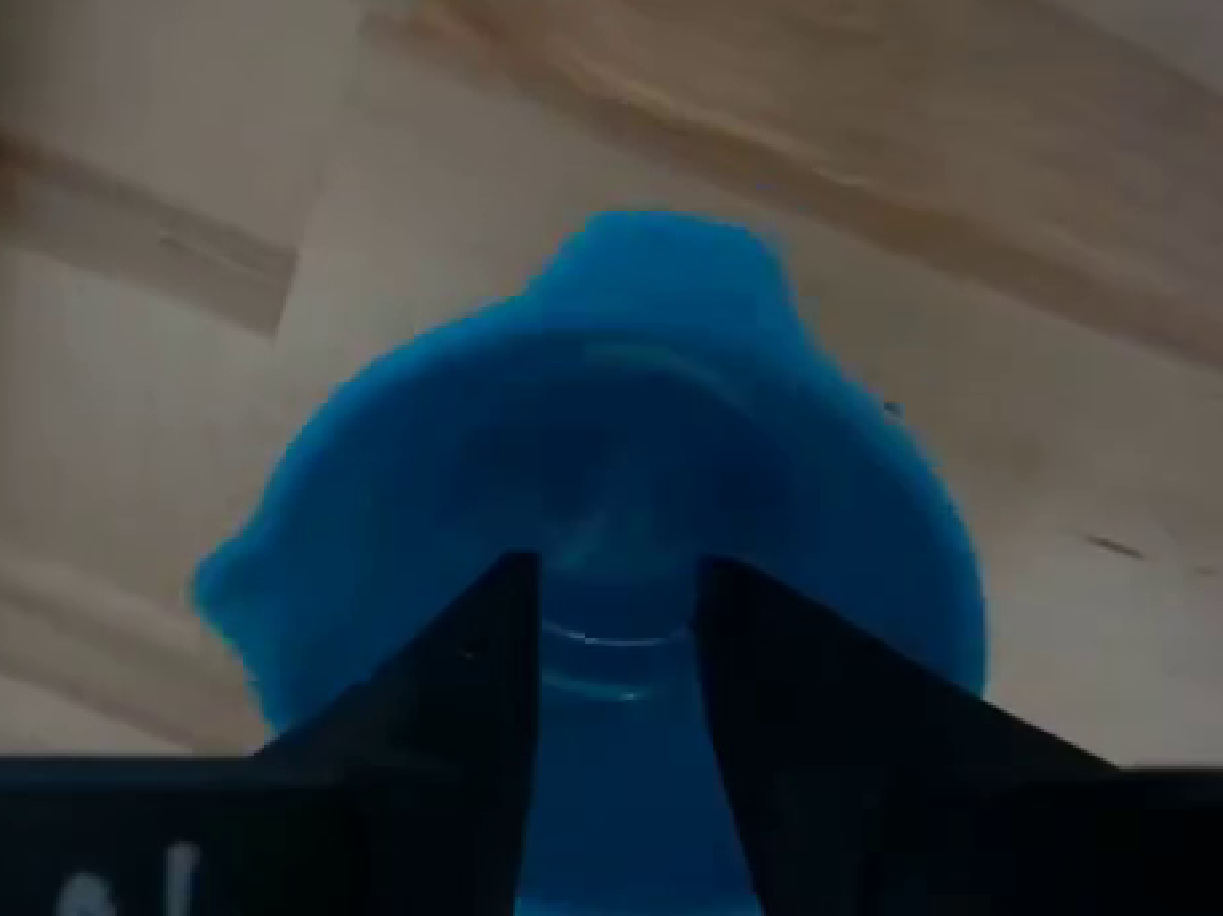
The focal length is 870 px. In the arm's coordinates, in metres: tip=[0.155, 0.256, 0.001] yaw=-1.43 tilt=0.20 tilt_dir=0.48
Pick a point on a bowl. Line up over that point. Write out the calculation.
Bowl: at (596, 423)
Where the gripper would land: (625, 565)
Error right in the picture ~ -0.004 m
Error up in the picture ~ 0.021 m
Picture right, in the arm's axes = (cos(yaw), sin(yaw)) = (cos(-1.43), sin(-1.43)) = (0.140, -0.990)
Picture up, in the arm's axes = (-sin(yaw), cos(yaw)) = (0.990, 0.140)
Move = error right * picture right + error up * picture up = -0.004 * (0.140, -0.990) + 0.021 * (0.990, 0.140) = (0.020, 0.007) m
Goal = tip + move = (0.155, 0.256) + (0.020, 0.007) = (0.175, 0.263) m
Length of the move = sqrt(0.020**2 + 0.007**2) = 0.021 m
Lined up before the move (within 0.02 m)? 0.021 >= 0.02, so no
